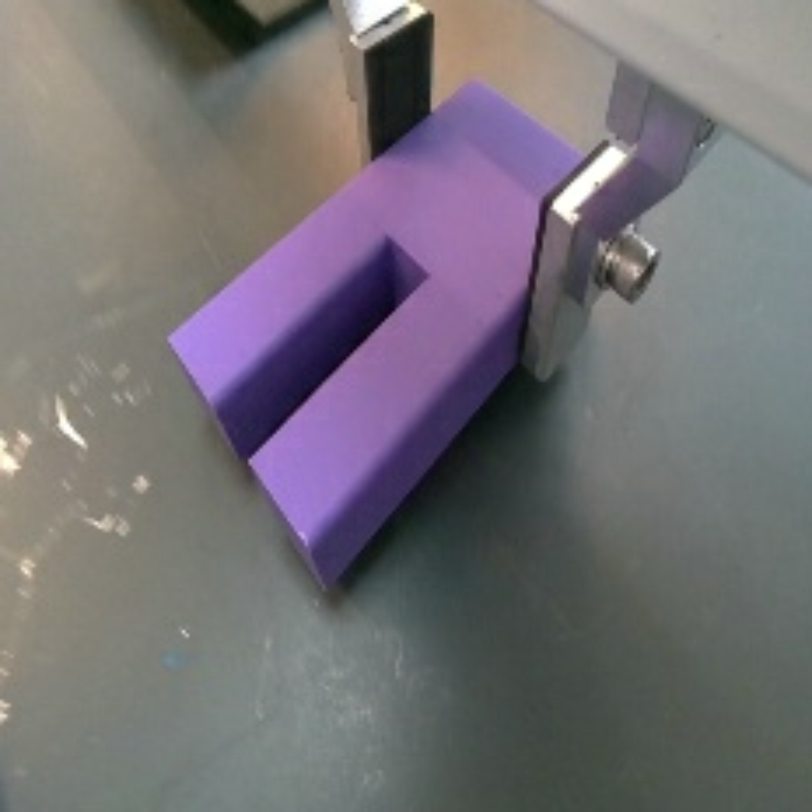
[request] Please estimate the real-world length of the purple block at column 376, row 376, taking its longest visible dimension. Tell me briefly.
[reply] Maybe 0.096 m.
